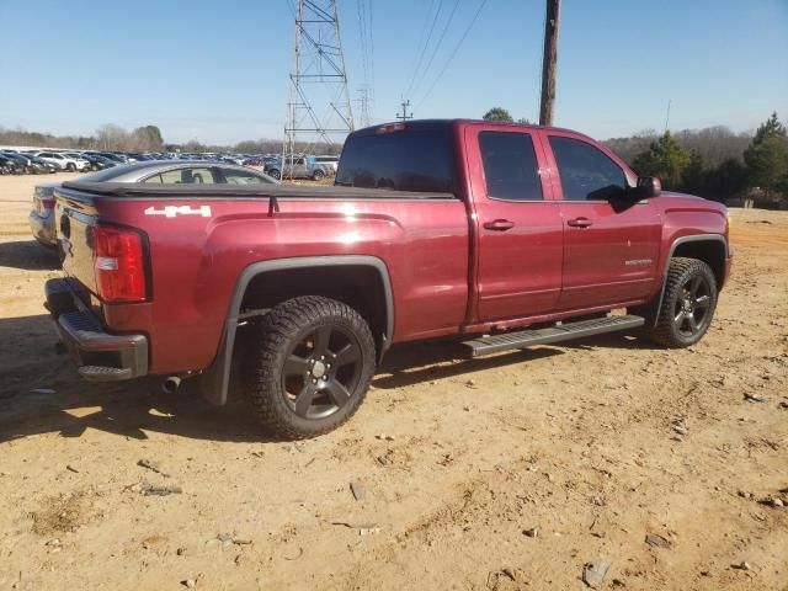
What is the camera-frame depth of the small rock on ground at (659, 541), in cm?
268.8
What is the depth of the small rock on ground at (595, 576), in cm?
245.9
